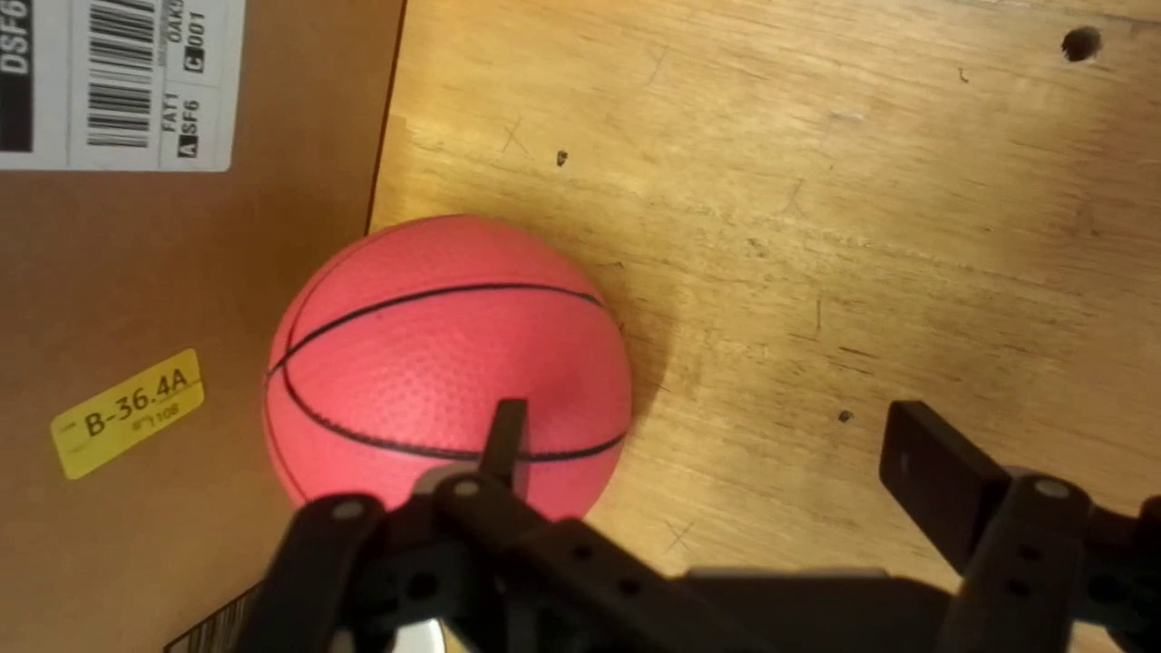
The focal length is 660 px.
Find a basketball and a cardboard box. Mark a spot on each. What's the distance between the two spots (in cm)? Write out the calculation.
Basketball: at (449, 320), depth: about 17.8 cm
Cardboard box: at (159, 261), depth: about 20.4 cm
Gap across the image: about 9.6 cm
Depth gap = 20.4 - 17.8 = 2.6 cm
Total distance = sqrt(gap across the image^2 + depth gap^2) = sqrt(9.6^2 + 2.6^2) = 9.9 cm
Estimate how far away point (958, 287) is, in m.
0.219
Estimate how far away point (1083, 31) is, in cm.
19.4
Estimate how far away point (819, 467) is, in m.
0.247
